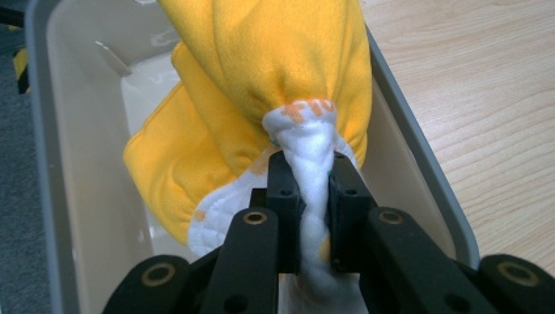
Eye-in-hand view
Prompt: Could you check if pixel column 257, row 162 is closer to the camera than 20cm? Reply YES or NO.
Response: YES.

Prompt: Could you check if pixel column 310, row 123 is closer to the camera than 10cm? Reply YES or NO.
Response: YES.

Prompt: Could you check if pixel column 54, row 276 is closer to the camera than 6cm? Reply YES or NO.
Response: NO.

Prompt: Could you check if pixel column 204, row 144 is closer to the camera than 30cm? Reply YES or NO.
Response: YES.

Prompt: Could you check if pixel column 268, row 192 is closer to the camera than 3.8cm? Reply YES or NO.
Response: NO.

